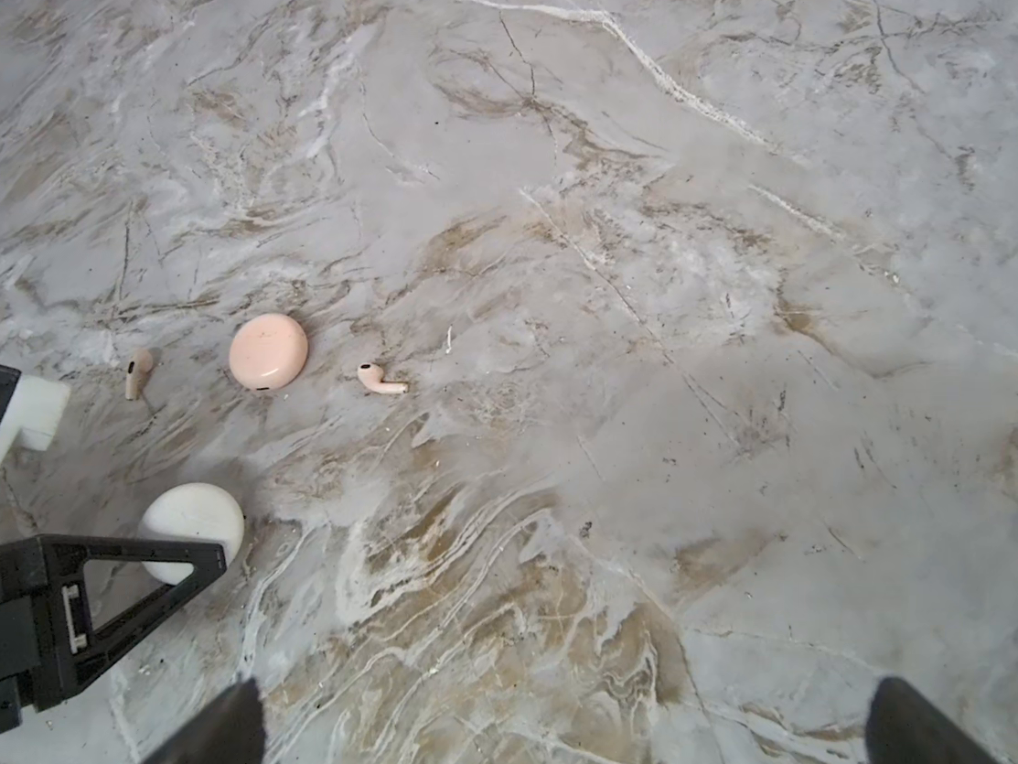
For grasp planning: is the width of the pink case at [269, 351] less than 1.5 inches? -> Nope.
Right or left: which way would the pink case at [269, 351] need to move to be horizontally centred in the frame? -> Right.
camera frame: the location of the pink case at [269, 351] relative to the pink earbud at [375, 381], as left/right, up/down, forward/back distances? [inches] No need to be exact. -> 3 inches to the left, 1 inch up, 0 inches forward.
